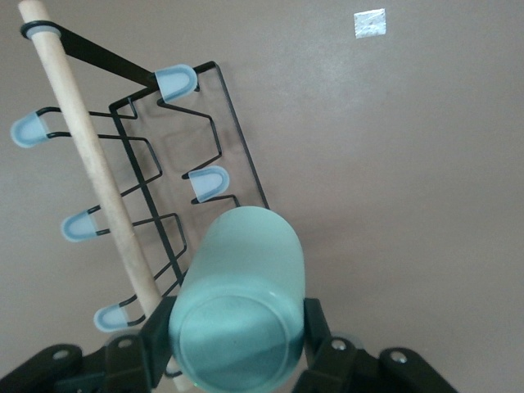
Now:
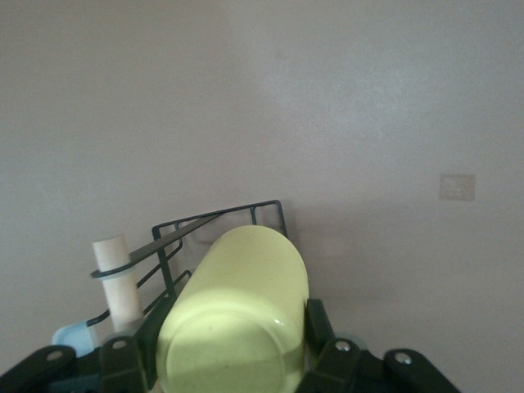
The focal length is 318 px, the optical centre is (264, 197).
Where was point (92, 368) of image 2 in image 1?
on the gripper
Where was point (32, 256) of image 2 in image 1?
[8, 158]
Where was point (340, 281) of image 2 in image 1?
[280, 129]
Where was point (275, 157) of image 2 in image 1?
[208, 25]
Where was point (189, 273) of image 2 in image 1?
[148, 145]
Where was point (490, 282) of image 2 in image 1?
[408, 108]
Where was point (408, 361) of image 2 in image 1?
on the gripper
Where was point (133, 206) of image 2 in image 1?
[90, 94]
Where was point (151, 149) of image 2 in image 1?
[98, 37]
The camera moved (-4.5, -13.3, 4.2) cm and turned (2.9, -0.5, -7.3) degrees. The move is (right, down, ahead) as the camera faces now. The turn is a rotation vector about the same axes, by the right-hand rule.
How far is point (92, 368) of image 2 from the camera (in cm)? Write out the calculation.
In image 1: it moves with the camera, so can't triangulate
Estimated depth ≈ 10.8 cm
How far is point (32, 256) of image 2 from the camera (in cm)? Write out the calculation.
In image 1: (8, 158)
Lens distortion: small
Without the rotation = (8, 158) rotated by (-2.9, 0.5, 7.3) degrees = (20, 143)
Shift in y = 143 - 256 = -113 px
Pixels from centre = 143 - 197 = -54 px
Depth = (focal length * move down - pixels from centre * move ahead) / shift = (318 * (-13.3) - (-54) * 4.2) / (-113) = (-4229.4 - (-226.8)) / (-113) = -4002.6 / (-113) = 35.4 cm
